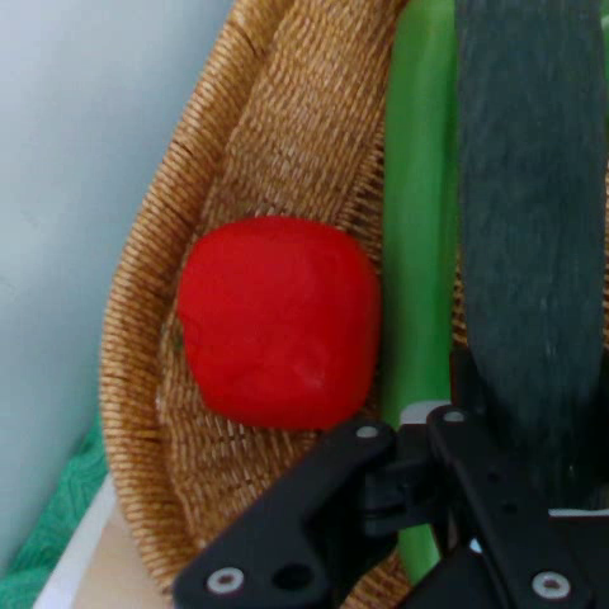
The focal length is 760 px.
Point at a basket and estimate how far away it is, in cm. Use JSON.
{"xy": [293, 116], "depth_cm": 31.2}
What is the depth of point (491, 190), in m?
0.160
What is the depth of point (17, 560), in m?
0.324
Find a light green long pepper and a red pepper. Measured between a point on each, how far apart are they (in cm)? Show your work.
Light green long pepper: at (420, 230), depth: about 29.1 cm
Red pepper: at (279, 319), depth: about 26.2 cm
Gap in the image plane: about 5.9 cm
Depth gap = 29.1 - 26.2 = 2.9 cm
Total distance = sqrt(gap in the image plane^2 + depth gap^2) = sqrt(5.9^2 + 2.9^2) = 6.6 cm
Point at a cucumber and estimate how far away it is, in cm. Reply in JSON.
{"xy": [529, 216], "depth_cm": 15.7}
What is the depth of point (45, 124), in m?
0.329
